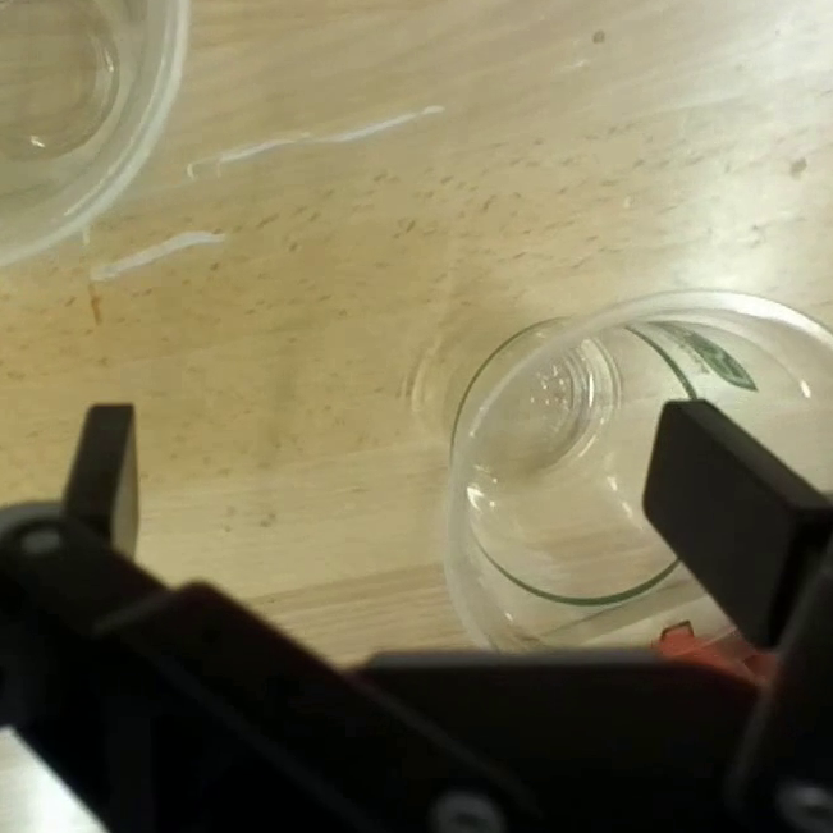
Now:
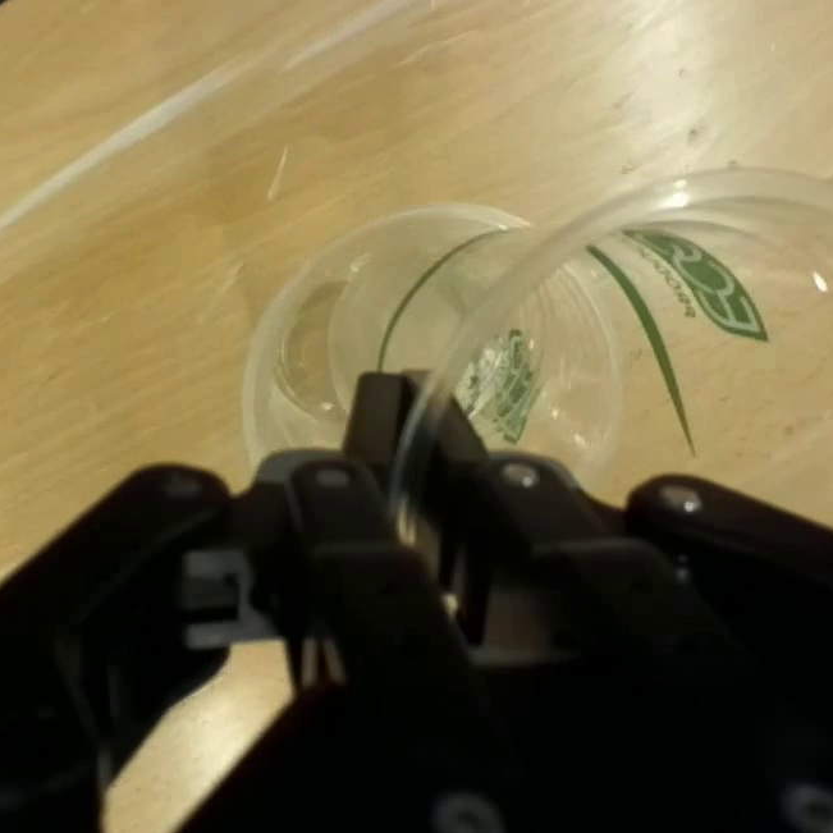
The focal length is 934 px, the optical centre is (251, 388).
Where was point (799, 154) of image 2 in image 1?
[683, 56]
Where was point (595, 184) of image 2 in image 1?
out of view
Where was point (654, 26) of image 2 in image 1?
out of view
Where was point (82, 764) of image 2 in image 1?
on the gripper
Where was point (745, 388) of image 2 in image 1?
[525, 324]
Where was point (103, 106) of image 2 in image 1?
out of view
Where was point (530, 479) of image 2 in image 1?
on the gripper
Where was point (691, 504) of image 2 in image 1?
on the gripper
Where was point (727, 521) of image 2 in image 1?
on the gripper
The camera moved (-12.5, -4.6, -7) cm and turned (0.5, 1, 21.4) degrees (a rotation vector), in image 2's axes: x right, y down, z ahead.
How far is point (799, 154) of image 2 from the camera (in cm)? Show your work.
In image 1: (683, 56)
Lens distortion: small
Without the rotation = (683, 56) rotated by (-0.5, -1, -21.4) degrees = (515, -63)
Shift in x = 515 - 799 = -284 px
Pixels from centre = 515 - 251 = 264 px
Depth = (focal length * move right - pixels from centre * move ahead) / shift = (934 * (-12.5) - 264 * (-7)) / (-284) = (-11675 - (-1848)) / (-284) = -9827 / (-284) = 34.6 cm
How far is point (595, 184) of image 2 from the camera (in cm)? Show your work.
In image 1: out of view, so can't triangulate
Depth ~ 33.9 cm
